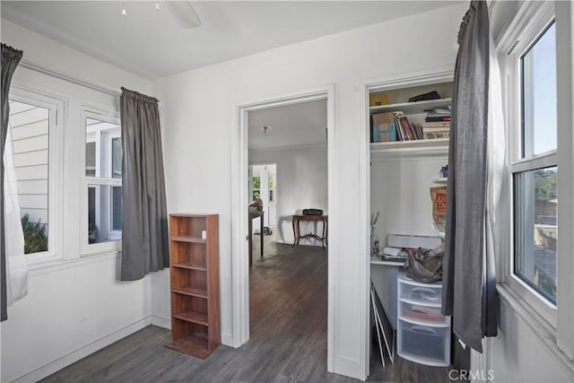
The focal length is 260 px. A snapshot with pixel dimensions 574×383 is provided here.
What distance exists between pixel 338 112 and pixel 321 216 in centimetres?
438

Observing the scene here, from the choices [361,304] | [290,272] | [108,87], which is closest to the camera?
[361,304]

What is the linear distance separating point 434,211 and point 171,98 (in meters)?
2.71

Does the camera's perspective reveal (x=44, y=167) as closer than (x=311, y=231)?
Yes

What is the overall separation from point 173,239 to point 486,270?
7.48 feet

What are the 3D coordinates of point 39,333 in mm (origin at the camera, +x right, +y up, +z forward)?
(-1791, -1027, 1890)

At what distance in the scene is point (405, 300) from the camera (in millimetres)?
2061

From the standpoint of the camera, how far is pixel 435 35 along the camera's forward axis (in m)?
1.70

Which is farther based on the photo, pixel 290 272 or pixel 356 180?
pixel 290 272

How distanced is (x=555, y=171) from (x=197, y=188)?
240 cm

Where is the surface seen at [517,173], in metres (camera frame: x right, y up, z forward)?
(1.12, 0.09, 1.27)

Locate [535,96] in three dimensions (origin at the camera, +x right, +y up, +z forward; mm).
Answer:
(1078, 412, 1129)

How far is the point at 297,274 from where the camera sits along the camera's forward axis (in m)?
4.21

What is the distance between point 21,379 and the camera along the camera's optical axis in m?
1.79

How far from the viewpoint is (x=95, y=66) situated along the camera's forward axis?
2.26 m

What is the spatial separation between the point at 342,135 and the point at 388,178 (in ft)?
2.59

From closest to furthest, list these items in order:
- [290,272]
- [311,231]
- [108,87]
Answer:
[108,87] → [290,272] → [311,231]

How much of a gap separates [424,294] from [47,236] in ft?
9.73

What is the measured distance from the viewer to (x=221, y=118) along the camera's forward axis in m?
2.37

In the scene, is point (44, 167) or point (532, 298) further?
point (44, 167)

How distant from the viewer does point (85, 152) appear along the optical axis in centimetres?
223

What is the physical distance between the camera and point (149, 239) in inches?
95.9

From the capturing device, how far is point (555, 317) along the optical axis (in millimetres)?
919
